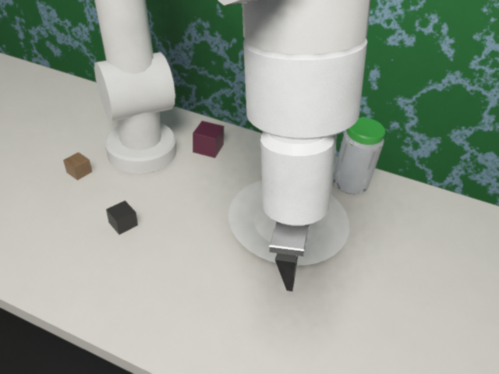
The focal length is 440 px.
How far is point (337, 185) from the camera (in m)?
0.770
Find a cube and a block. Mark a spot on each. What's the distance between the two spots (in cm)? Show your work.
Cube: at (77, 166), depth ≈ 73.3 cm
Block: at (208, 139), depth ≈ 79.5 cm
Gap in the image plane ≈ 21.7 cm
Depth gap = 79.5 - 73.3 = 6.2 cm
Distance = √(gap in the image plane² + depth gap²) = √(21.7² + 6.2²) = 22.6 cm
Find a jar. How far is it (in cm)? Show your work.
Position in the image: (359, 156)
Edges: (345, 191), (370, 119)
Span in the image = √((370 - 345)² + (191 - 119)²) = 76 px
Actual span ≈ 12.8 cm
Distance = focal length · actual span / span in the image = 440 · 12.8 / 76 = 74.1 cm
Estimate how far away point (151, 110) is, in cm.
72.0
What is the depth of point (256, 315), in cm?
58.2
